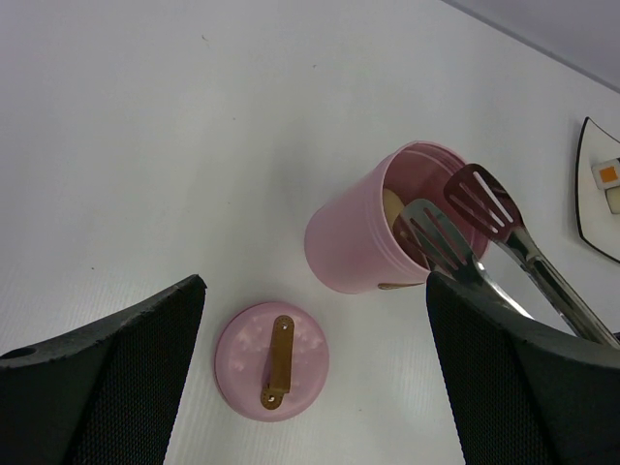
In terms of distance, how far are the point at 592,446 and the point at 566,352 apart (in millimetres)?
16

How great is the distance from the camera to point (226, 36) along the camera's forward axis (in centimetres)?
42.3

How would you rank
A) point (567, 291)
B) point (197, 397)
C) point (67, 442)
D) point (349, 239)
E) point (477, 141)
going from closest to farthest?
point (67, 442) → point (567, 291) → point (349, 239) → point (197, 397) → point (477, 141)

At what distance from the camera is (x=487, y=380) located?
95 millimetres

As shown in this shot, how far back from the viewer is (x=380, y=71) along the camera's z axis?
49.3 cm

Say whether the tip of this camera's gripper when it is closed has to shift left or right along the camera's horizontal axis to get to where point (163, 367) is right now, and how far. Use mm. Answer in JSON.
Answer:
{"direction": "left", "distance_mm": 43}

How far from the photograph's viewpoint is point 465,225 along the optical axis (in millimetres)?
296

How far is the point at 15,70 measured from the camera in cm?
34.1

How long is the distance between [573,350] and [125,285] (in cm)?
34.3

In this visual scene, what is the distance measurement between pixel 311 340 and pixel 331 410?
7.8 centimetres

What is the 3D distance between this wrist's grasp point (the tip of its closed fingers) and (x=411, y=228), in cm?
14.7

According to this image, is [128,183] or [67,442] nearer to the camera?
[67,442]

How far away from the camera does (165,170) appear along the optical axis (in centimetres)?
36.9

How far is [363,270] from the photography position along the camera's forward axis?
0.32 meters

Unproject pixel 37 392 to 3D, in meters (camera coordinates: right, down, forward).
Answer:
(-0.045, 0.026, 0.061)

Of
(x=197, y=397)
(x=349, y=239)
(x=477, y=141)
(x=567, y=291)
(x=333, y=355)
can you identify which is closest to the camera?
(x=567, y=291)

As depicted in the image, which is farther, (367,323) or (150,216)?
(367,323)

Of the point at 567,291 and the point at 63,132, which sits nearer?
the point at 567,291

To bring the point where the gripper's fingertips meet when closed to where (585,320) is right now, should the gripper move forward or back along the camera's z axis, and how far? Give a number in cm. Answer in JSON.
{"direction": "forward", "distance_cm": 8.4}

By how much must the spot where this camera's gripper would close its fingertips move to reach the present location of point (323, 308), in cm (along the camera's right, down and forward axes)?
(1.0, 5.9, 24.7)

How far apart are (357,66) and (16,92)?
14.31 inches

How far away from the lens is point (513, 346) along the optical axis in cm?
8.1

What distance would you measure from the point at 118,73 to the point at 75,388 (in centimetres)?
38.7

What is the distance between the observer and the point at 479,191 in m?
0.28

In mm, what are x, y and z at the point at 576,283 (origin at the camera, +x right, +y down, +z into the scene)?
(375, 70, 537)

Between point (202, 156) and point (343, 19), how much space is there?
10.69 inches

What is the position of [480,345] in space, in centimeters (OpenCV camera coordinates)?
(4.3, 2.9, 9.8)
